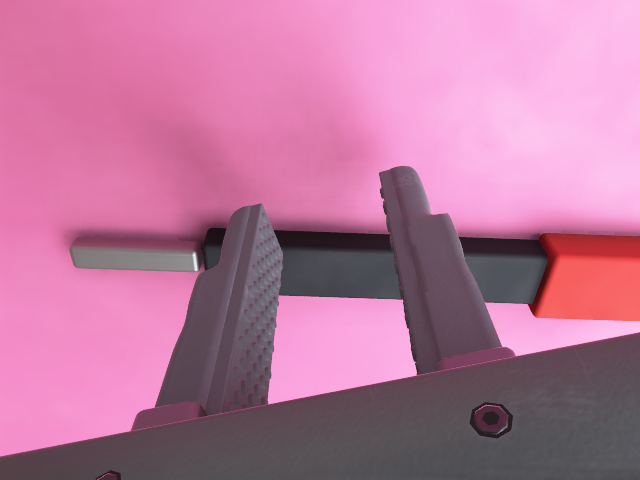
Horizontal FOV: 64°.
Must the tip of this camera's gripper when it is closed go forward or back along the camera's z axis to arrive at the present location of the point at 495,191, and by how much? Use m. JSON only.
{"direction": "forward", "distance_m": 0.019}

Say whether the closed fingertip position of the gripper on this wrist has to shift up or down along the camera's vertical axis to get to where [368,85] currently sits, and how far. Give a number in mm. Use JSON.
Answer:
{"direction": "up", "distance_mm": 39}

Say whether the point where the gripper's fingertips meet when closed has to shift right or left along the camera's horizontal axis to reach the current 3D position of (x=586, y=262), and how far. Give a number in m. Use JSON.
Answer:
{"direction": "right", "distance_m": 0.086}

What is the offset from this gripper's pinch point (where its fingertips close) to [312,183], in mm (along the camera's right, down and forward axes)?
(-5, -11, 17)

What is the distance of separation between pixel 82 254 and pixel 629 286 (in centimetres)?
18.9

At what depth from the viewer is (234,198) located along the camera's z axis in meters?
0.175

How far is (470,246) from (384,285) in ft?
0.107

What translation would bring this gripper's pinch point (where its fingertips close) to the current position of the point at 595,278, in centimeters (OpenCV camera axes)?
(9.1, 2.1, 1.9)

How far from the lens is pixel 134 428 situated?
0.088 m

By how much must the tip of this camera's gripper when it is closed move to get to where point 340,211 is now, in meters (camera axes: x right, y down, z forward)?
(0.005, -0.002, 0.023)

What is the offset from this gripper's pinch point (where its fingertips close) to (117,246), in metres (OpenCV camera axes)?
(-0.073, 0.010, 0.024)

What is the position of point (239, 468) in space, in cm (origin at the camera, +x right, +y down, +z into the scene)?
(-1.0, 2.9, 6.4)

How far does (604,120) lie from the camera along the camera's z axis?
0.521 ft

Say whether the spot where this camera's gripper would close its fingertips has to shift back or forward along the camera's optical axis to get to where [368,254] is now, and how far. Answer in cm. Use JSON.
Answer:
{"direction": "forward", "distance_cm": 1.9}

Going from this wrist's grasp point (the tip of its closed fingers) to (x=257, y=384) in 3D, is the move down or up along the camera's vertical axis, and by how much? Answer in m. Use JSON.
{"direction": "down", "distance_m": 0.039}

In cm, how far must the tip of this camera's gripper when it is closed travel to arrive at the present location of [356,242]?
2.5

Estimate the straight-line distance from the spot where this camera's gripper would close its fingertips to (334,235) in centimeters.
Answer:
2.5

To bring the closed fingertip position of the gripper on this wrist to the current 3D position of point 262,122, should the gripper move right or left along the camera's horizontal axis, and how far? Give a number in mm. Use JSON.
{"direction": "left", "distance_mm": 20}

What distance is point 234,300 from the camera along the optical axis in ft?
0.380
